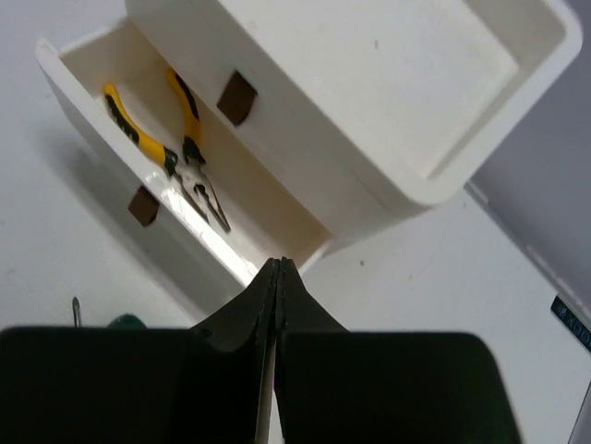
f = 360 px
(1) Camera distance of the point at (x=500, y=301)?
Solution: Approx. 20.5 in.
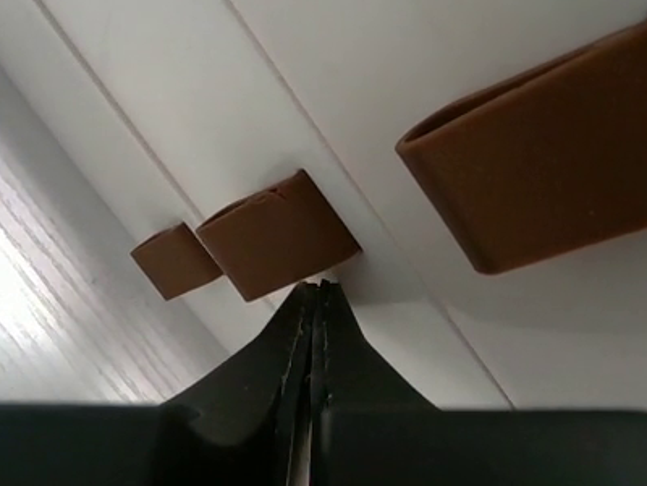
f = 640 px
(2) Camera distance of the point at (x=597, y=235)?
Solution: Approx. 2.8 in.
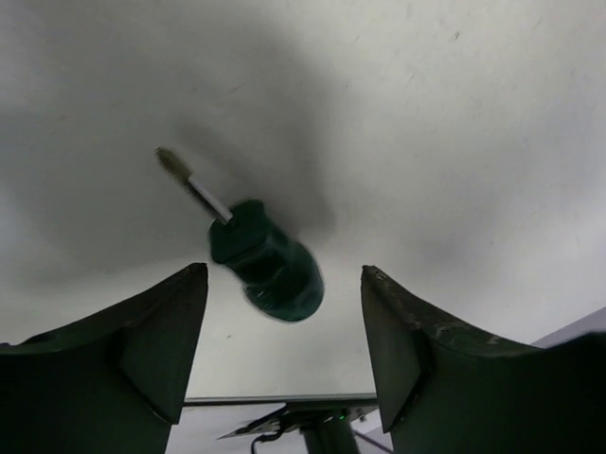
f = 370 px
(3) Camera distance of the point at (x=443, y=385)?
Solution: Approx. 2.5 in.
